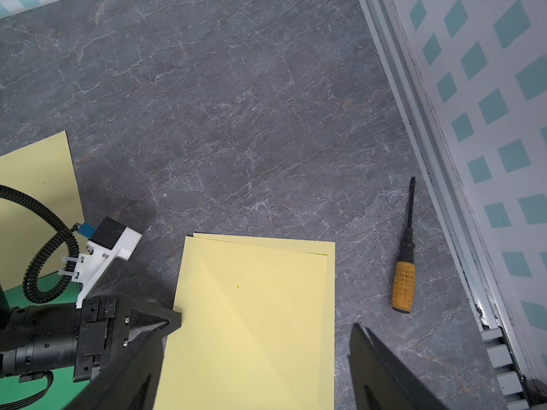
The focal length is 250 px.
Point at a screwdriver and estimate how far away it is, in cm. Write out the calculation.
Pixel: (403, 281)
Edge pixels: (401, 312), (413, 176)
Apparent size = √((413 - 401)² + (312 - 176)²) = 137 px
Actual size ≈ 16.5 cm
Distance = focal length · actual size / apparent size = 250 · 16.5 / 137 = 30.1 cm
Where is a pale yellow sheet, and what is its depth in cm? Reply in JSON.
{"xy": [12, 233], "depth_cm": 35.9}
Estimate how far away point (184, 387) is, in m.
0.310
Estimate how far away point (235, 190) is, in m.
0.347
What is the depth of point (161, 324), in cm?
28.5
